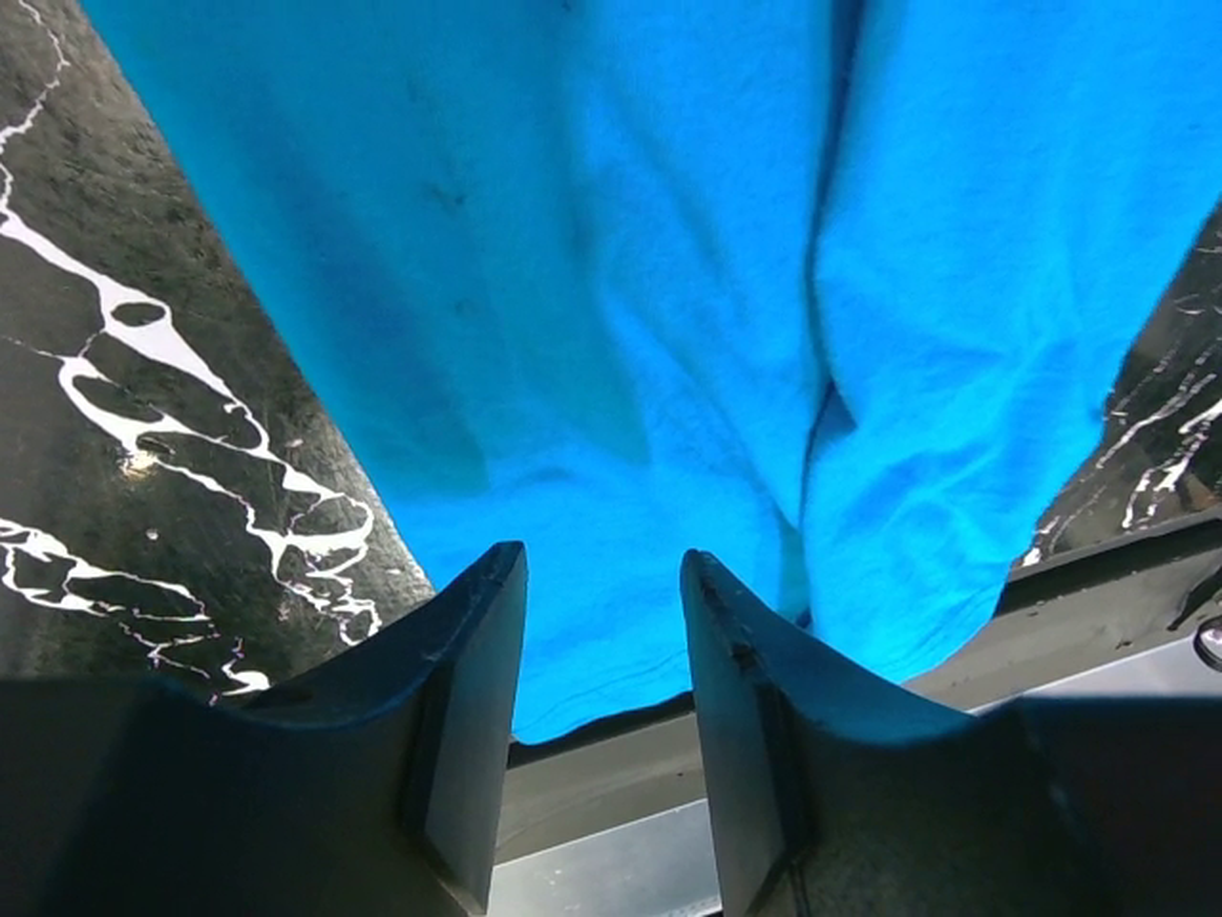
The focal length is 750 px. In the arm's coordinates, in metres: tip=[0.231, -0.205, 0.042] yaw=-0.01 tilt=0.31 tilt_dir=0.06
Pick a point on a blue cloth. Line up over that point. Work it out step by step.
Blue cloth: pixel (783, 285)
Where the gripper would land: (571, 470)
Gap right in the image ≈ 0.042 m
Gap up in the image ≈ 0.042 m
Image right, in the arm's axes = (cos(yaw), sin(yaw)) = (cos(-0.01), sin(-0.01)) = (1.000, -0.010)
Image up, in the arm's axes = (-sin(yaw), cos(yaw)) = (0.010, 1.000)
Move = gap right × image right + gap up × image up = 0.042 × (1.000, -0.010) + 0.042 × (0.010, 1.000) = (0.042, 0.042) m
New position = tip + move = (0.231, -0.205) + (0.042, 0.042) = (0.273, -0.163) m
Distance to move = √(0.042² + 0.042²) = 0.059 m
Lined up before moving (within 0.02 m)? 0.059 ≥ 0.02, so no
